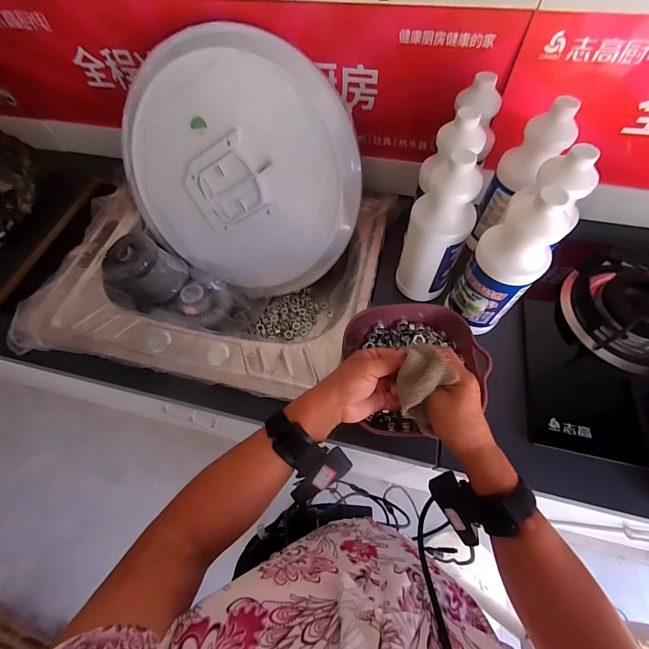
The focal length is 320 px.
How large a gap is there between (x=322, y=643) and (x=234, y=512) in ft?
0.446

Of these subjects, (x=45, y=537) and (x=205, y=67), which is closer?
(x=205, y=67)

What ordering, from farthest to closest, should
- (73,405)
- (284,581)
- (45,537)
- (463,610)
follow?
(73,405) > (45,537) > (463,610) > (284,581)

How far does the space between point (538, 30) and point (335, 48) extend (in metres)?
0.273

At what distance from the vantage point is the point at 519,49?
1.433ft

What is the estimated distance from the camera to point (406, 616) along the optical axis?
0.223 m

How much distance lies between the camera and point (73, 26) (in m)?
0.534

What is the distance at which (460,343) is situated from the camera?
454mm

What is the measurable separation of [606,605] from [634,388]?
1.045 ft

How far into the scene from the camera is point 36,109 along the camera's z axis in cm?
71.5

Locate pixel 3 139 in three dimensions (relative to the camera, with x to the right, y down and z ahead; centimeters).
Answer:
(-57.9, -33.4, 58.3)

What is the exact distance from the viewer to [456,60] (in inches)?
18.41

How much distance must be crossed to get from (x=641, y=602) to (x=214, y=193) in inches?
64.26

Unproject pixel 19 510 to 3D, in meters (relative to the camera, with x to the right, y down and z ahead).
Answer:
(-1.080, 0.659, 1.143)

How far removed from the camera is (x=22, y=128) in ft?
2.318

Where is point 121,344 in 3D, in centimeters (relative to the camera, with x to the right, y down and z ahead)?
(-33.1, 3.2, 52.6)

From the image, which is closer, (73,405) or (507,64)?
(507,64)

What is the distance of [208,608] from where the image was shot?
22.5cm

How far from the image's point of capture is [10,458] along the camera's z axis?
47.99 inches

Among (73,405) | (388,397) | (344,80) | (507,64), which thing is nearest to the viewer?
(388,397)

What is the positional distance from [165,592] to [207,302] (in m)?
0.478

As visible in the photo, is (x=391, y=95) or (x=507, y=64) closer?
(x=507, y=64)

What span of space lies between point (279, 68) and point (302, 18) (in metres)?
0.081
